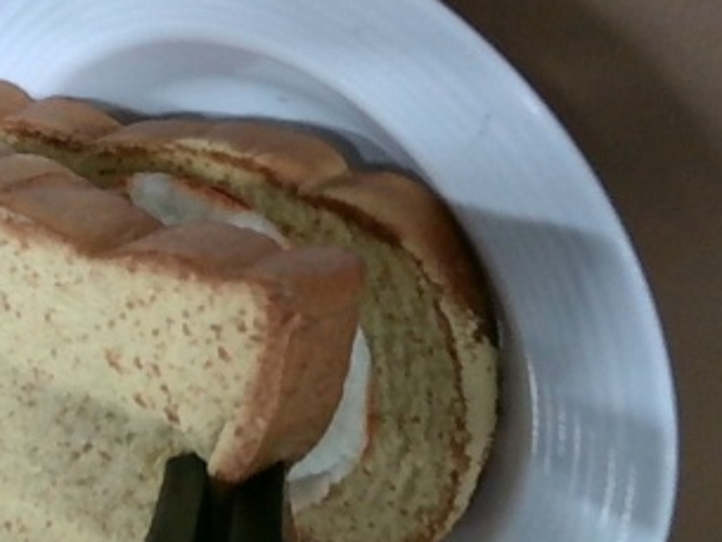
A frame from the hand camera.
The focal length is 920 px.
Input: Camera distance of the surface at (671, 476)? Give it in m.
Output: The camera is 0.183 metres from the surface at (671, 476).
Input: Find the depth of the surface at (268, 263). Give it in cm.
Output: Around 14.3 centimetres.
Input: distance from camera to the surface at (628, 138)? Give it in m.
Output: It's roughly 0.193 metres from the lens.
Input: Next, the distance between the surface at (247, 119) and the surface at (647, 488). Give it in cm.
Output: Just about 12.0 centimetres.
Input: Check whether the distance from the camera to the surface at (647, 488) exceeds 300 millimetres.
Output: No.
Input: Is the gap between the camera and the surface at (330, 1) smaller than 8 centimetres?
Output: No.
